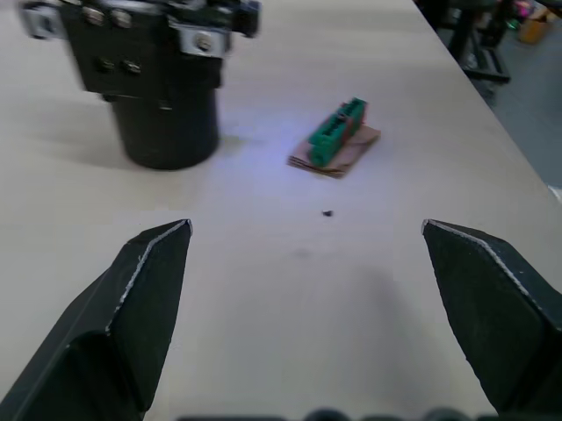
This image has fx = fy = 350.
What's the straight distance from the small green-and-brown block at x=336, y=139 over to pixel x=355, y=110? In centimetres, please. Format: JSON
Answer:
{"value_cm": 2.6}
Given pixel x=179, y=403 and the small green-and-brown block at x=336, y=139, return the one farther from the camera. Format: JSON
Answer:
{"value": "small green-and-brown block at x=336, y=139"}
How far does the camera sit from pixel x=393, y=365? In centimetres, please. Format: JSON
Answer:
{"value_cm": 9.1}
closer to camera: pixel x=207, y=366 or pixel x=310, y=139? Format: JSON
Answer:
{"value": "pixel x=207, y=366"}
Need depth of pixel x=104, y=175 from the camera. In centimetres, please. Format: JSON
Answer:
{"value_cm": 15.0}
